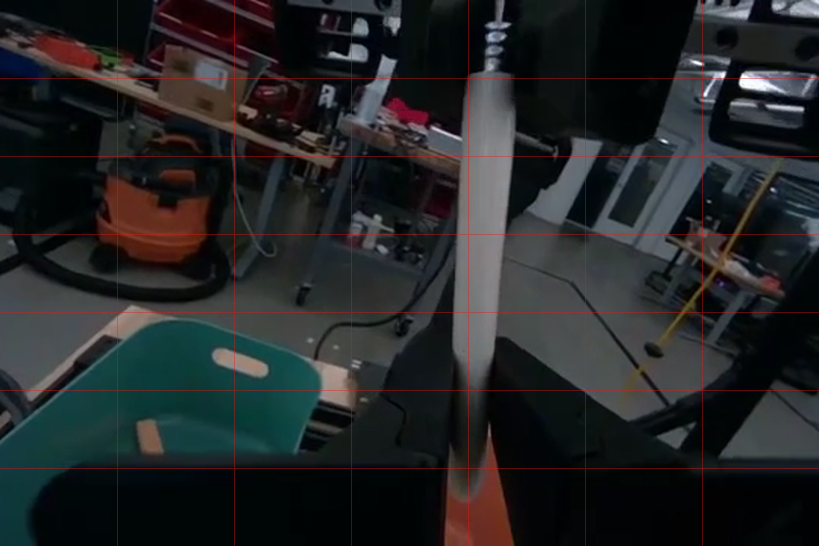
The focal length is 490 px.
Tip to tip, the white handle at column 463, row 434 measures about 8.5cm.
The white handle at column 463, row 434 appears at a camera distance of 9.8cm.
